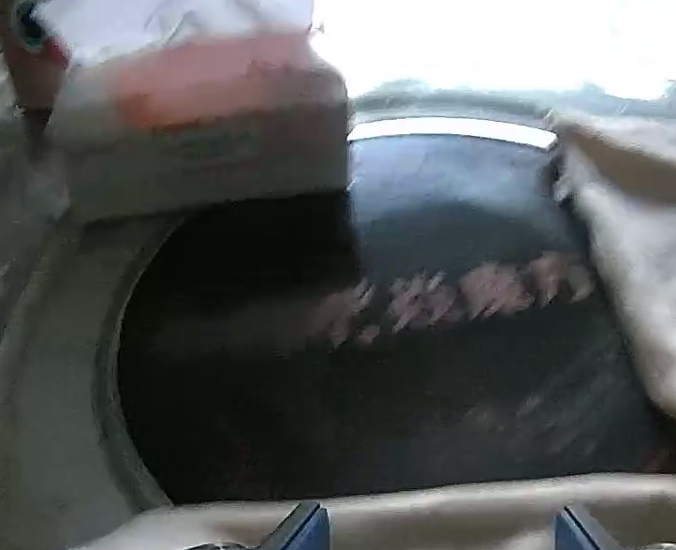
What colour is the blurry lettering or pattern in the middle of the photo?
Pink

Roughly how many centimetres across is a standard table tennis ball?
About 4 cm

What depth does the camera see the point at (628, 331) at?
8.7 inches.

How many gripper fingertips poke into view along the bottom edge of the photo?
Two

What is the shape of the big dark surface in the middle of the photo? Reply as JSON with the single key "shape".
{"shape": "round"}

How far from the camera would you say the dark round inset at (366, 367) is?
8.9 inches.

